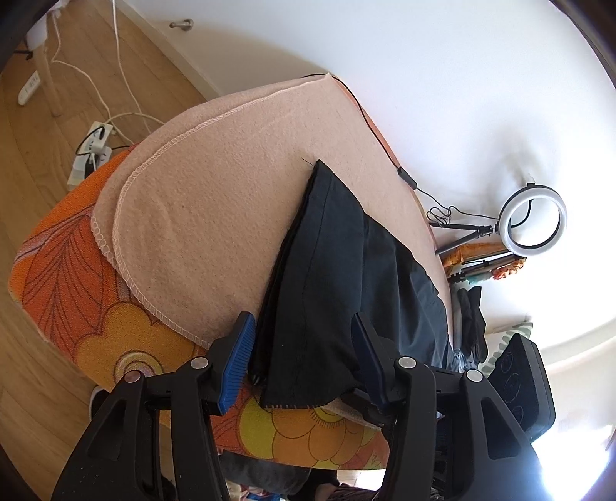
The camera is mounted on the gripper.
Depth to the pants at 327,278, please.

17.3 cm.

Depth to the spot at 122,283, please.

8.4 cm.

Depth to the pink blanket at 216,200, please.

13.2 cm.

